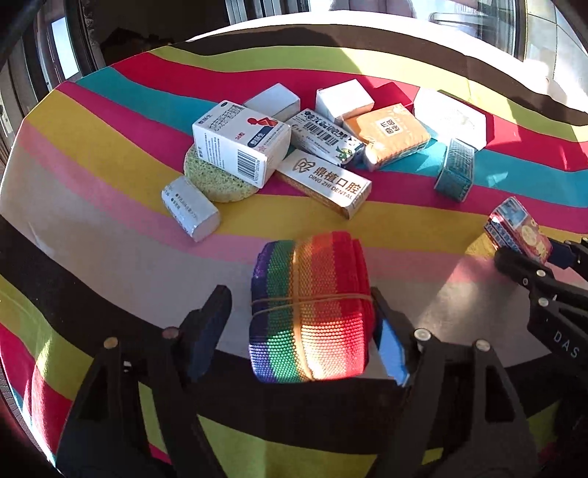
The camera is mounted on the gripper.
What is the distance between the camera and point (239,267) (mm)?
approx. 144 millimetres

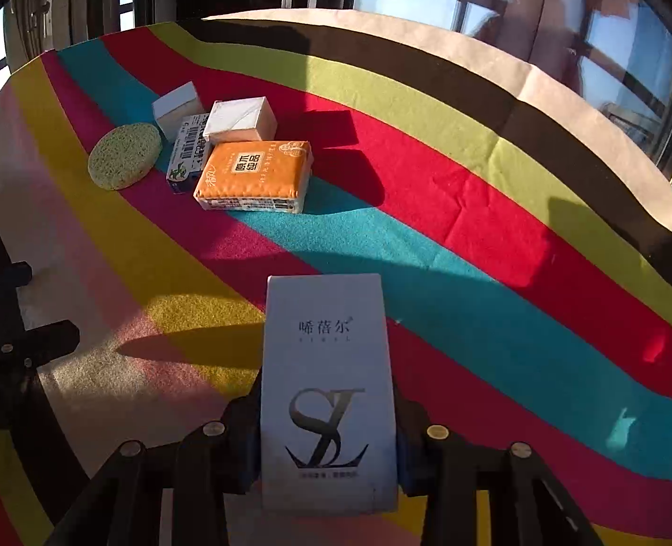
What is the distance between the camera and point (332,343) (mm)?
approx. 96 millimetres

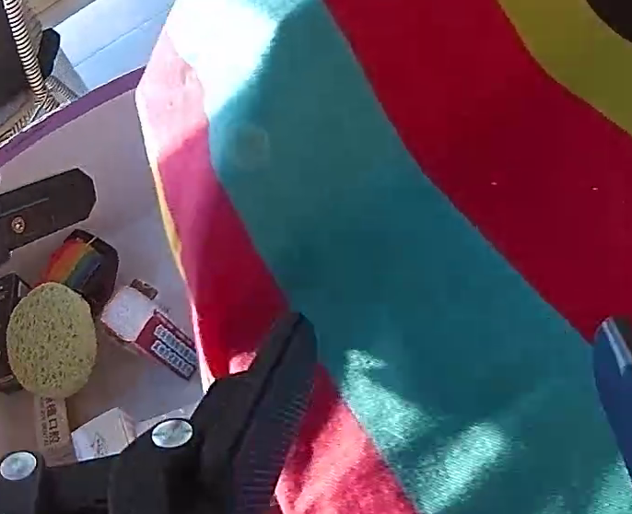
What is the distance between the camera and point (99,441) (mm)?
approx. 293 millimetres

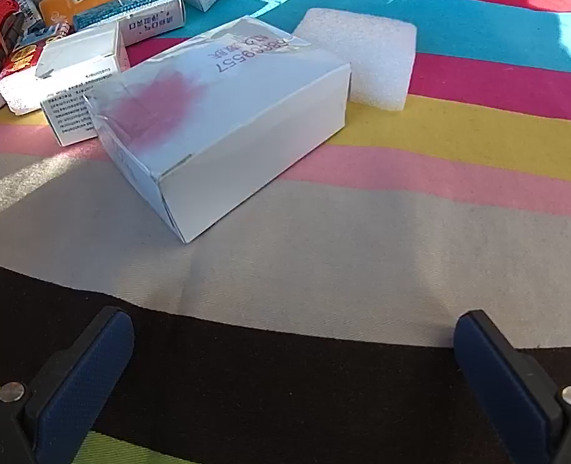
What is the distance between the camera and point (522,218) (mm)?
approx. 128 millimetres

